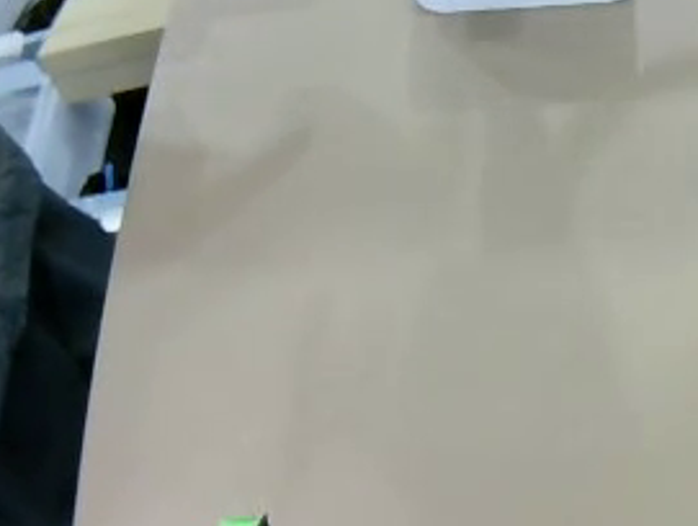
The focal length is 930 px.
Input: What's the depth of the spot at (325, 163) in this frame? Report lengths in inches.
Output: 21.5 inches or so.
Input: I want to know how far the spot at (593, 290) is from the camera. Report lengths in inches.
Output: I'd estimate 18.3 inches.
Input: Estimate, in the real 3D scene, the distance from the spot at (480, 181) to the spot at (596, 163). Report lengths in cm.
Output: They're about 6.5 centimeters apart.
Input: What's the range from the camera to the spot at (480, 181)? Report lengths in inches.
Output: Roughly 20.2 inches.
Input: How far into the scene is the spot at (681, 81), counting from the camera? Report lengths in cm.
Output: It's about 51.0 centimeters away.
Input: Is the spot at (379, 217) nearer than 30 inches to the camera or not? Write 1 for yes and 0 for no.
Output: 1
